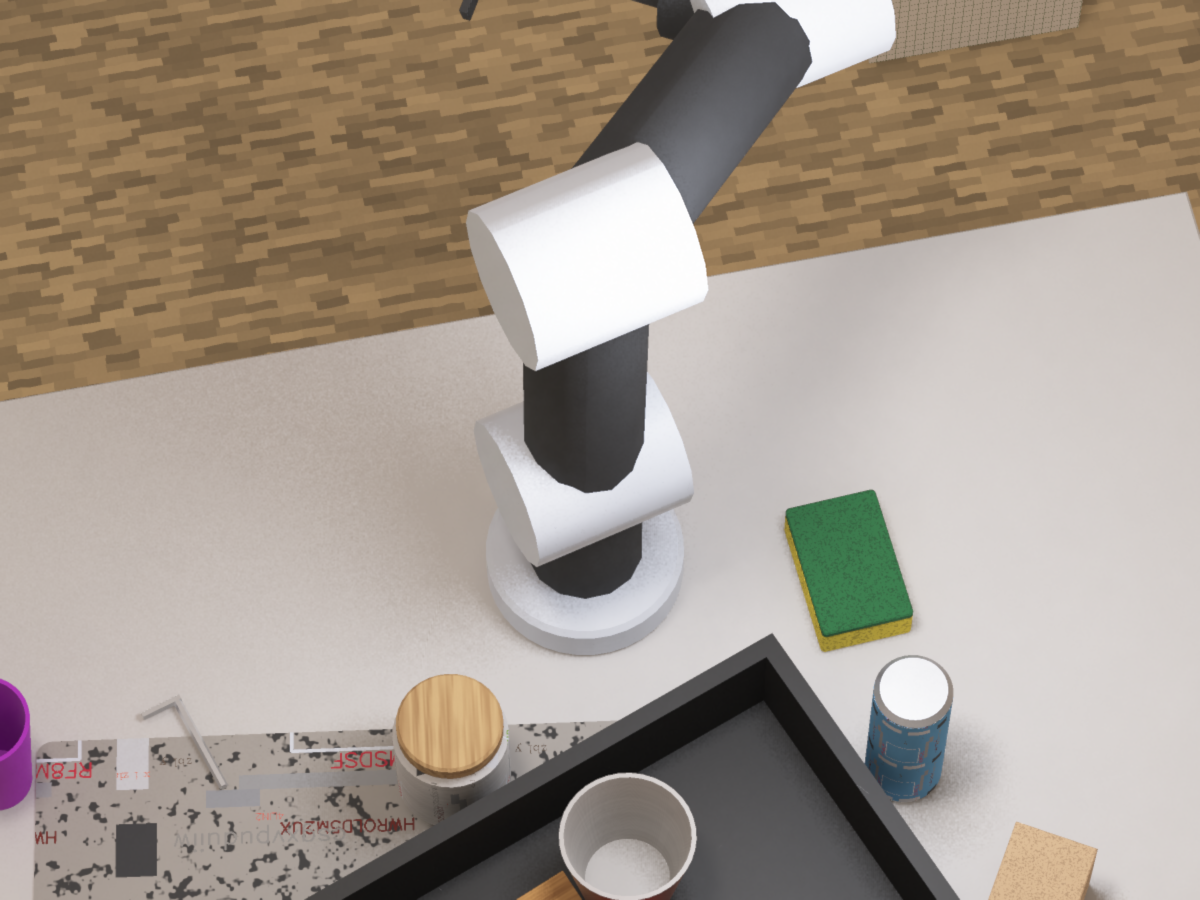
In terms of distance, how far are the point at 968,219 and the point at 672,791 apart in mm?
1303

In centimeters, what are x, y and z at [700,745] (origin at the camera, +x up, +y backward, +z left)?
(-20.4, -309.7, -6.9)

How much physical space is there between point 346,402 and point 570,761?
361mm

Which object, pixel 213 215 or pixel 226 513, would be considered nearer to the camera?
pixel 226 513

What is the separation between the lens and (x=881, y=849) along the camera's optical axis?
3029 mm

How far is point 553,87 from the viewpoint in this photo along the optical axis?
167.47 inches

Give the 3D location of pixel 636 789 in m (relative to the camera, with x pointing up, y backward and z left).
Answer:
(-0.228, -3.012, -0.024)

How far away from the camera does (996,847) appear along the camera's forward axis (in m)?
3.065

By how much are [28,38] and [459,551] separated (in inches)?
50.55

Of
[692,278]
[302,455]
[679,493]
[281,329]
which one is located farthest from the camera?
[281,329]

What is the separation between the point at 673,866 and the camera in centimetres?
303.7

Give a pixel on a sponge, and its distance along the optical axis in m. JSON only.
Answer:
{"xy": [848, 570], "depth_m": 3.127}

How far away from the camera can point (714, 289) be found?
128.62 inches

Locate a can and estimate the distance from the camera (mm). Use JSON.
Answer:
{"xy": [909, 726], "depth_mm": 2964}

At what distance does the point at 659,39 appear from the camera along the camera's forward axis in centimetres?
427.8

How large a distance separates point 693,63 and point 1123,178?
145.9 cm

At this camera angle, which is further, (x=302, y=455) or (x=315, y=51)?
(x=315, y=51)

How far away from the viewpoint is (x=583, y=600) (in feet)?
10.215

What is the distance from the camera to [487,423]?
298.8cm
